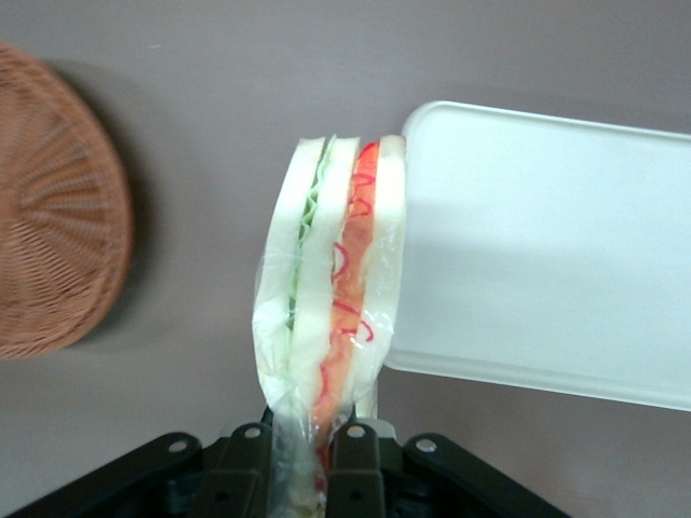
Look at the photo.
Distance, point (194, 442) to the plastic-wrapped triangular white-bread sandwich @ (328, 287)?
Answer: Around 0.06 m
Depth reading at the plastic-wrapped triangular white-bread sandwich @ (328, 287)?
Answer: Around 0.14 m
Could you estimate how far point (607, 72) is from the camera?
Answer: Around 0.36 m
How far is point (300, 284) from where the picture was taken?
Answer: Around 0.14 m
Distance of point (484, 117) relative to point (300, 284)?
Answer: Around 0.31 m
How far into the scene is point (194, 442), counting from the camera?
Answer: Around 0.11 m
Measure the straight-line distance from point (607, 72) to point (330, 66).
Answer: Around 0.24 m
Tell me if point (580, 432) is nearer to the camera than 0.2 m.
Answer: Nope
